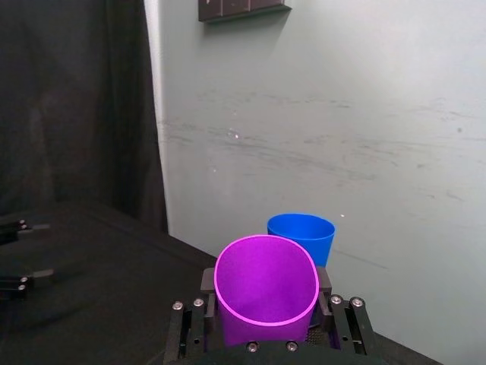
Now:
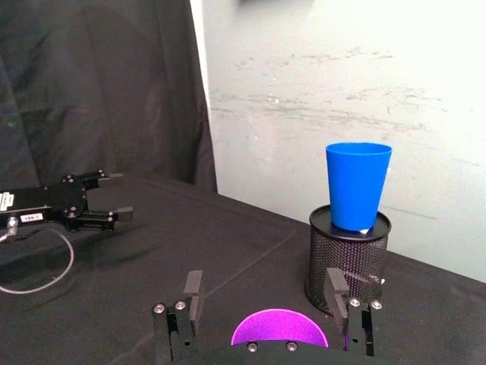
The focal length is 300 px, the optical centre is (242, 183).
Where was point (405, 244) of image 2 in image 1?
[356, 290]
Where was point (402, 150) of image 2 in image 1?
[355, 198]
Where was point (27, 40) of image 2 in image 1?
out of view
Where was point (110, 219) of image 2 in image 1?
[22, 287]
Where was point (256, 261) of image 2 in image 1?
hidden
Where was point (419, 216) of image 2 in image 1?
[370, 264]
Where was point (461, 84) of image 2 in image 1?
[410, 141]
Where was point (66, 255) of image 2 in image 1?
out of view
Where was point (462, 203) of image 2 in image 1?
[410, 254]
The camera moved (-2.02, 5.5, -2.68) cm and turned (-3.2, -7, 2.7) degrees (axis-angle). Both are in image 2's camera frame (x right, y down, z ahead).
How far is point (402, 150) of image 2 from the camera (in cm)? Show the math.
Same point in image 1: (355, 198)
Lens distortion: small
Without the rotation = (355, 198) rotated by (3.2, 7, -2.7) degrees = (399, 175)
Shift in y = 175 − 150 = 25 px
Pixels from centre = 175 − 183 = -8 px
Depth = (focal length × move down − pixels from centre × move ahead) ÷ shift = (300 × 5.5 − (-8) × (-2.68)) ÷ 25 = (1650 − 21.44) ÷ 25 = 1628.56 ÷ 25 = 65.1 cm
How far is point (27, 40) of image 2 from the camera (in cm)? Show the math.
Same point in image 1: out of view, so can't triangulate
Depth by eye ≈ 67.9 cm
